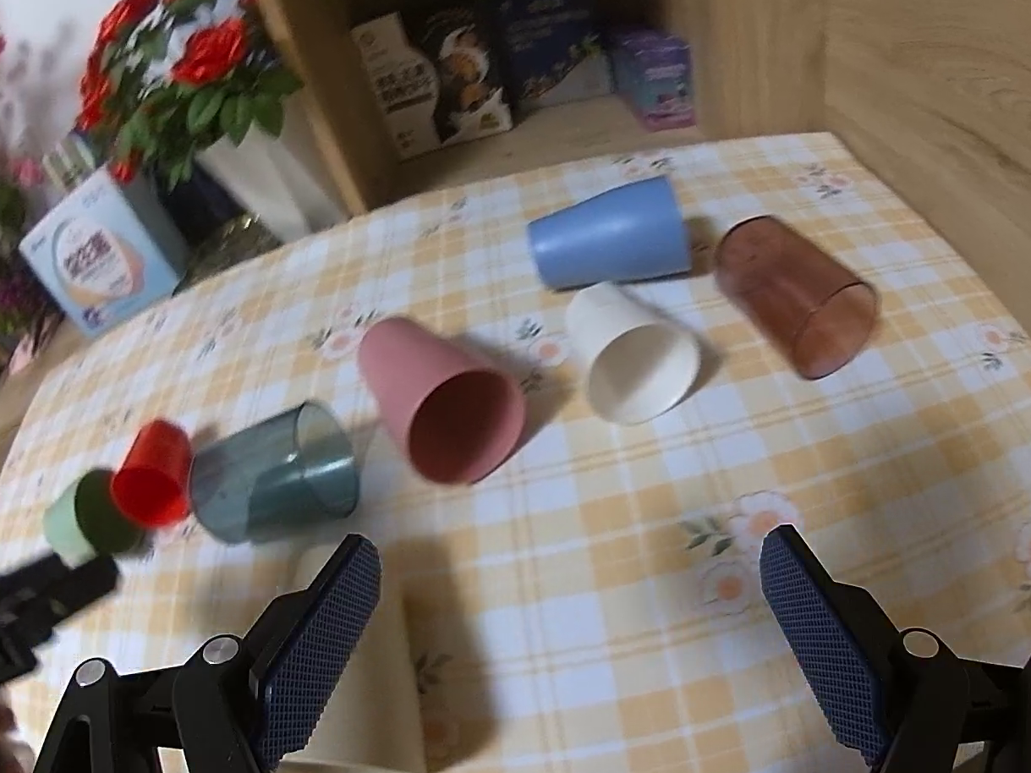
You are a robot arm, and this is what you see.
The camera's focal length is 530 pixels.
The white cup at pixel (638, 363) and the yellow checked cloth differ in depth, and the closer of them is the yellow checked cloth.
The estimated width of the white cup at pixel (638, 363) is 3.1 inches.
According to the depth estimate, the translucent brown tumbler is 10.2 inches from the camera.
